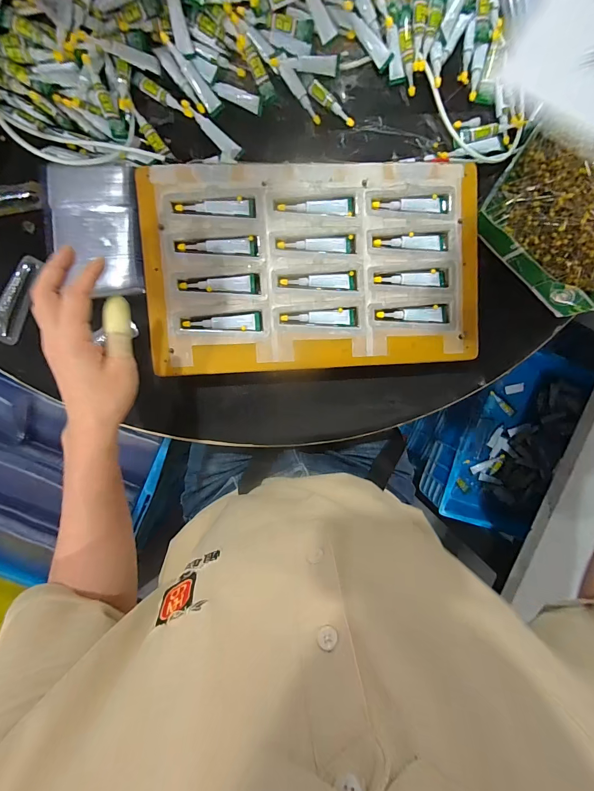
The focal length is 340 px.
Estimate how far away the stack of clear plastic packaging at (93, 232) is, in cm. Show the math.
Edge pixels: (88, 166), (100, 298)
True size ≈ 14.6 cm
Size in pixels = √((100 − 88)² + (298 − 166)²) = 133 px
Distance = focal length × true size / size in pixels = 340 × 14.6 / 133 = 37.3 cm
